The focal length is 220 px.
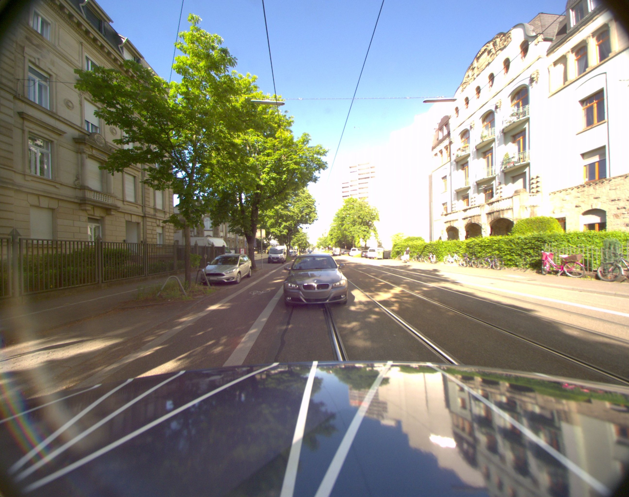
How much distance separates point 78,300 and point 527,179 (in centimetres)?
2751

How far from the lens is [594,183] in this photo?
13494 millimetres

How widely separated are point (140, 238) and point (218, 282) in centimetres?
1386

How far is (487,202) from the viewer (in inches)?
850

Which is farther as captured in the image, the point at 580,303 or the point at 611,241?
the point at 611,241

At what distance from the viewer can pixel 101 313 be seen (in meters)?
6.11

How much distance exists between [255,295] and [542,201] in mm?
20969

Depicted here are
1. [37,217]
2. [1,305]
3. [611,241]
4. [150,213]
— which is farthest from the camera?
[150,213]

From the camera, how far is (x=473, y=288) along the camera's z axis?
344 inches

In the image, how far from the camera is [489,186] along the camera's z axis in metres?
21.1

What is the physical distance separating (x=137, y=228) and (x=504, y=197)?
31.7m

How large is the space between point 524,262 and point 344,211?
164ft

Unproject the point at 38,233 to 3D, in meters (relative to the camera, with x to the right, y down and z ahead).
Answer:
(-15.04, -0.94, 11.96)

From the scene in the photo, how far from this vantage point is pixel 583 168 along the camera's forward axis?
46.8 ft

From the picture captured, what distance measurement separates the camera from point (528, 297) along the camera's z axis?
7.25 meters

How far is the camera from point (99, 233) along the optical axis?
1560 centimetres

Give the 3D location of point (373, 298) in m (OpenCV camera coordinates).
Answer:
(1.95, 1.58, 7.43)

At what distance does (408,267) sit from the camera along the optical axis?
1965 cm

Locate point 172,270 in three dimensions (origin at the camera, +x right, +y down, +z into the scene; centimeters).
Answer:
(-911, 124, 1400)

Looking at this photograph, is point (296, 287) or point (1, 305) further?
point (1, 305)

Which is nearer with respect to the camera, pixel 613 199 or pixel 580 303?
pixel 580 303

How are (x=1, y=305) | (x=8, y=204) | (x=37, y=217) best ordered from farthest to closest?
(x=37, y=217) → (x=8, y=204) → (x=1, y=305)

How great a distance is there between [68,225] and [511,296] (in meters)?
22.3
